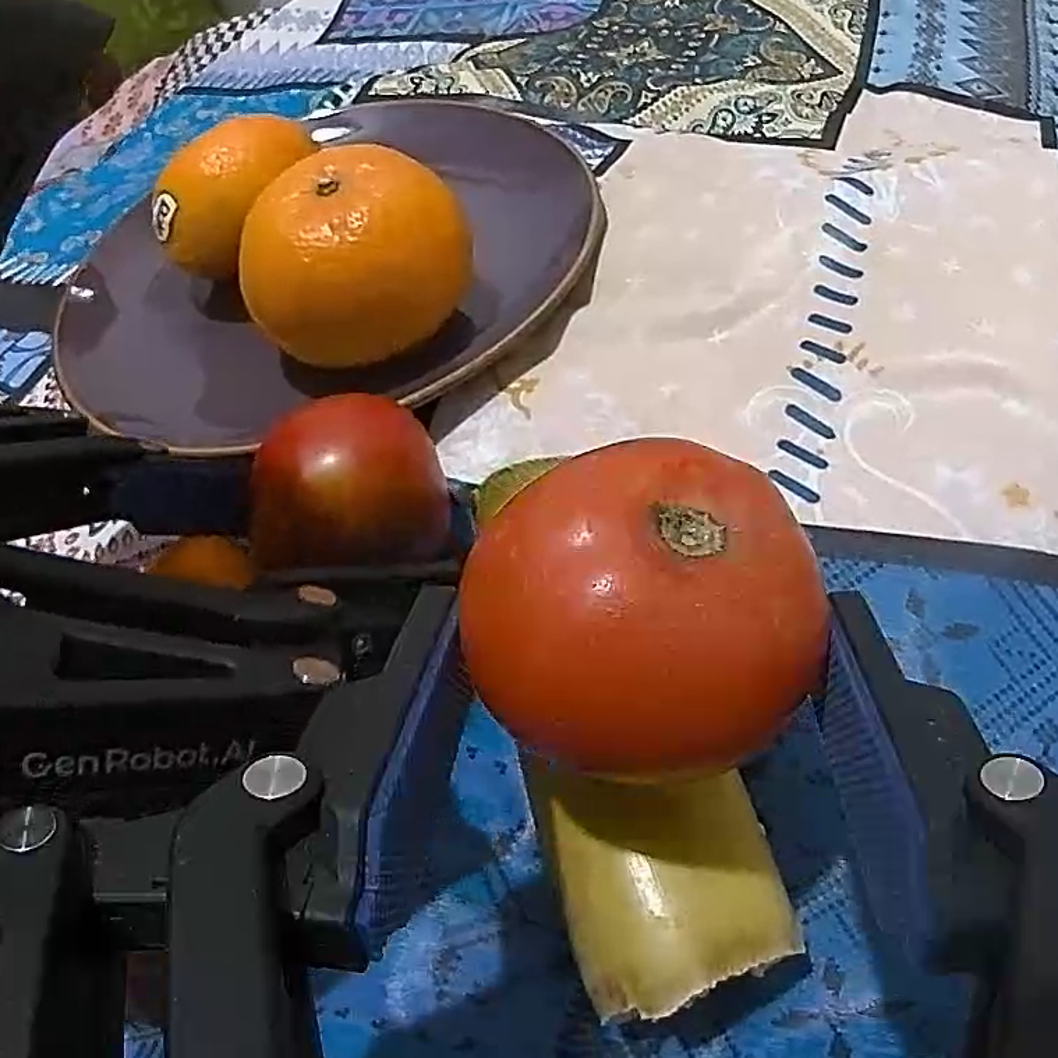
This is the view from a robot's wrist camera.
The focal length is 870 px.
**Could you tell me how far apart the brown plate located at (159, 353) and the red tomato located at (640, 611) really are? Answer in cm. Tell me briefly.**
23.3 centimetres

**How wide is the red tomato located at (640, 611), so I know how far to open the claw? Answer in cm. Tell me briefly.**
About 4.6 centimetres, judging by the image.

**camera to the red tomato located at (640, 611) distance pls
Answer in cm. Tell me briefly.**
9.4 centimetres, roughly.

